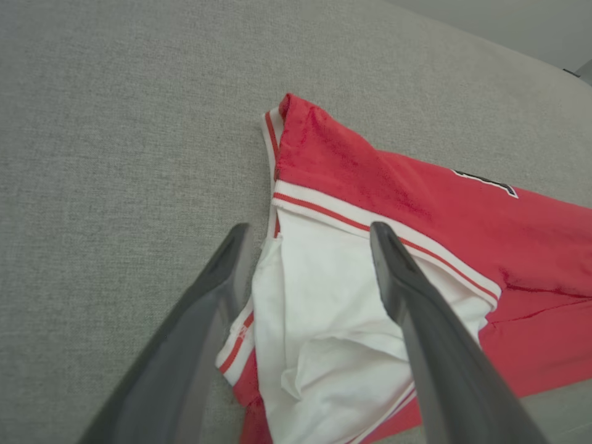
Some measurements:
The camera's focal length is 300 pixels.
distance camera to point x=350, y=333 (centimeters):
16
extra depth of point x=306, y=410 over point x=433, y=318 (centimeters):
7
camera distance point x=562, y=392 minus point x=166, y=249 (centimeters):
6
measured depth of point x=134, y=213 (centimeters):
16
distance between point x=350, y=333 and point x=166, y=249 (centimeters):
11
distance from camera to point x=328, y=372 (centimeters):
15
